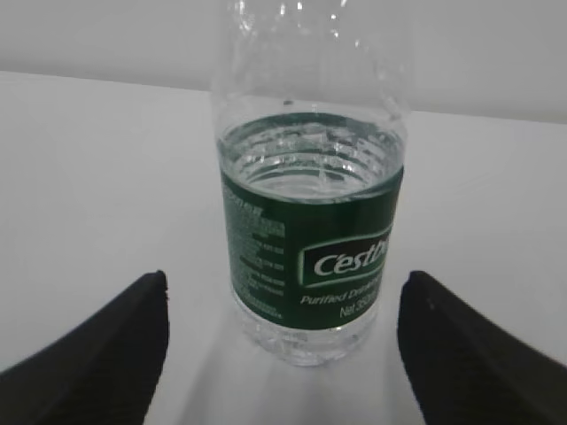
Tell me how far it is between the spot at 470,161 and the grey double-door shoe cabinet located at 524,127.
Grey double-door shoe cabinet not found.
distance camera the spot at 62,80
0.421 meters.
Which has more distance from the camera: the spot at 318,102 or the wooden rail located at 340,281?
Not in frame.
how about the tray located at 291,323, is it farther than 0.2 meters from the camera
Not found.
Find the real distance, not the image one, between the bottle located at 309,222 and the spot at 549,306.
0.134 meters.
